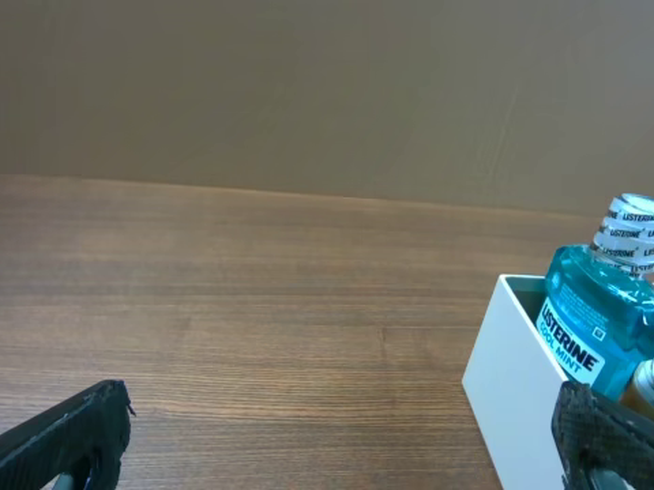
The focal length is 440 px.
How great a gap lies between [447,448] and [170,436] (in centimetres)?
17.7

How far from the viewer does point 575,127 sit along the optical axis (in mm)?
577

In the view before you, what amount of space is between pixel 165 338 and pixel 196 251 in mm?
133

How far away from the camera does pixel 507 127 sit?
0.576 m

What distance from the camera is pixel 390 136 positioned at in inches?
22.81

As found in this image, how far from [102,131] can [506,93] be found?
514 mm

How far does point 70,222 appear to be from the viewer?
498 mm

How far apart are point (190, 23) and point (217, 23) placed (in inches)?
1.20

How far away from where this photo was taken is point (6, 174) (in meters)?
0.587

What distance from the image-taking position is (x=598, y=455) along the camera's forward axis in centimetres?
7.7

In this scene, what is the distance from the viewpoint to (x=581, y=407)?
0.272ft

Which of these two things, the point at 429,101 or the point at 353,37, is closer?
the point at 353,37

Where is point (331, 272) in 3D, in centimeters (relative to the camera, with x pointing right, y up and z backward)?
(0.5, -2.9, -45.5)

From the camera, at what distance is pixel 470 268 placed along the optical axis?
48.5 cm

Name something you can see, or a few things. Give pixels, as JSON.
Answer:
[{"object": "clear blue mouthwash bottle", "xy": [602, 320]}]

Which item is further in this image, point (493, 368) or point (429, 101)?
point (429, 101)

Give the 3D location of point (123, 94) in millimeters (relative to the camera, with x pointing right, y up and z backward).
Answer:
(-247, 183, -545)

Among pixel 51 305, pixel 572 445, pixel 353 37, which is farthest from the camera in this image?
pixel 353 37
